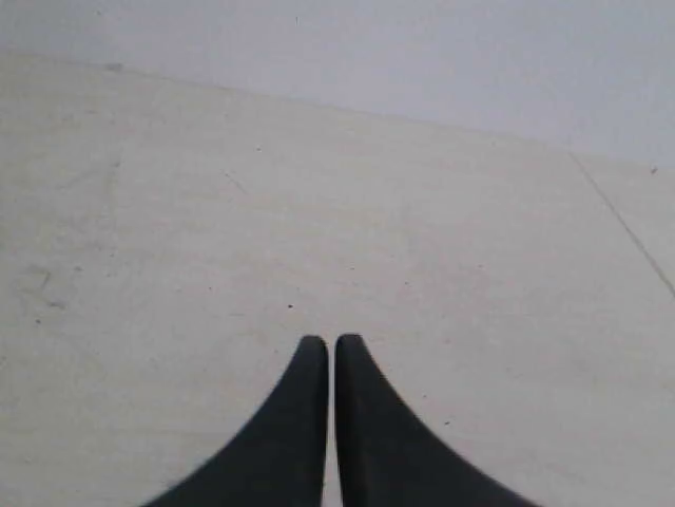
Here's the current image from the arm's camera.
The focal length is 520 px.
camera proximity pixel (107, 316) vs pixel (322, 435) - Pixel (322, 435)
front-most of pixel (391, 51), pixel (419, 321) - Pixel (419, 321)
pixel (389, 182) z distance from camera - 54.3 cm
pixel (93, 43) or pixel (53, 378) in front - Pixel (53, 378)
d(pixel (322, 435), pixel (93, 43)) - 67.5 cm
